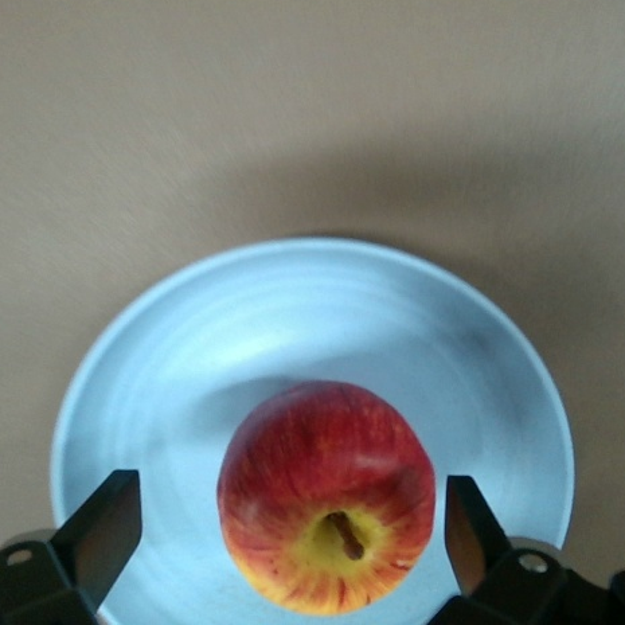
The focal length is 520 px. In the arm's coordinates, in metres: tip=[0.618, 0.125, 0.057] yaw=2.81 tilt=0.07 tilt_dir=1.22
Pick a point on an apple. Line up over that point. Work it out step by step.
Apple: pixel (327, 484)
Going straight down, the gripper lands at: (294, 505)
Offset right in the image: about 0.011 m
Offset up in the image: about 0.014 m
Image right, in the arm's axes = (cos(yaw), sin(yaw)) = (cos(2.81), sin(2.81)) = (-0.946, 0.326)
Image up, in the arm's axes = (-sin(yaw), cos(yaw)) = (-0.326, -0.946)
Move = offset right * image right + offset up * image up = 0.011 * (-0.946, 0.326) + 0.014 * (-0.326, -0.946) = (-0.015, -0.010) m
Target = tip + move = (0.618, 0.125) + (-0.015, -0.010) = (0.603, 0.115) m
Distance to move = sqrt((-0.015)^2 + (-0.010)^2) = 0.018 m
Lined up before moving (within 0.02 m)? 0.018 < 0.02, so yes
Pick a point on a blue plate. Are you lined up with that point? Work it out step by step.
Blue plate: pixel (258, 319)
Going straight down, the gripper lands at: (294, 505)
Offset right in the image: about -0.015 m
Offset up in the image: about 0.052 m
Image right, in the arm's axes = (cos(yaw), sin(yaw)) = (cos(2.81), sin(2.81)) = (-0.946, 0.326)
Image up, in the arm's axes = (-sin(yaw), cos(yaw)) = (-0.326, -0.946)
Move = offset right * image right + offset up * image up = -0.015 * (-0.946, 0.326) + 0.052 * (-0.326, -0.946) = (-0.003, -0.054) m
Target = tip + move = (0.618, 0.125) + (-0.003, -0.054) = (0.615, 0.071) m
Distance to move = sqrt((-0.003)^2 + (-0.054)^2) = 0.054 m
Lined up (within 0.02 m)? 0.054 >= 0.02, so no
